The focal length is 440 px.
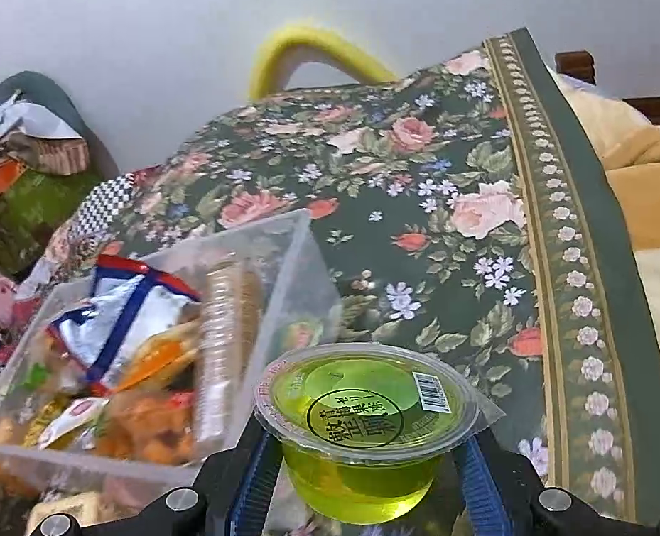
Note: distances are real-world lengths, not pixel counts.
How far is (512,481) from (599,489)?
96mm

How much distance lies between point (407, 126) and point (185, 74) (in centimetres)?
123.0

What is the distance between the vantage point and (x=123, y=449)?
0.193 m

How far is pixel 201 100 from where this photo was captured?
143.7 centimetres

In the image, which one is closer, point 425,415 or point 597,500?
point 425,415

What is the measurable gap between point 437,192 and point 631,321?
0.177m

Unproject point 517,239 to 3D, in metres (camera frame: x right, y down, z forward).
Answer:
(0.112, -0.019, 0.248)

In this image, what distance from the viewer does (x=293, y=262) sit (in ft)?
0.691

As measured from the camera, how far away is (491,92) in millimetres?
413

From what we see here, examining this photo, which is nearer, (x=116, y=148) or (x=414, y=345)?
(x=414, y=345)

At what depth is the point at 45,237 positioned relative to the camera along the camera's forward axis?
1115mm

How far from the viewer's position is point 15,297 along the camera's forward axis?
93.5 centimetres

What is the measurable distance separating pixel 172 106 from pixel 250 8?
0.466 metres

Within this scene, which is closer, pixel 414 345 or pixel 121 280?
pixel 414 345

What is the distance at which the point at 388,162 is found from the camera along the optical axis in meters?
0.386

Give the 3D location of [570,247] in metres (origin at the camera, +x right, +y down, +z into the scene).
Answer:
(0.135, -0.014, 0.222)

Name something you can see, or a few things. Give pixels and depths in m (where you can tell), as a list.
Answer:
- floral bedspread [447, 238]: 0.283 m
- green jelly cup [369, 433]: 0.092 m
- clear snack box [271, 294]

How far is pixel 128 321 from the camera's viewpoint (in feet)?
0.833
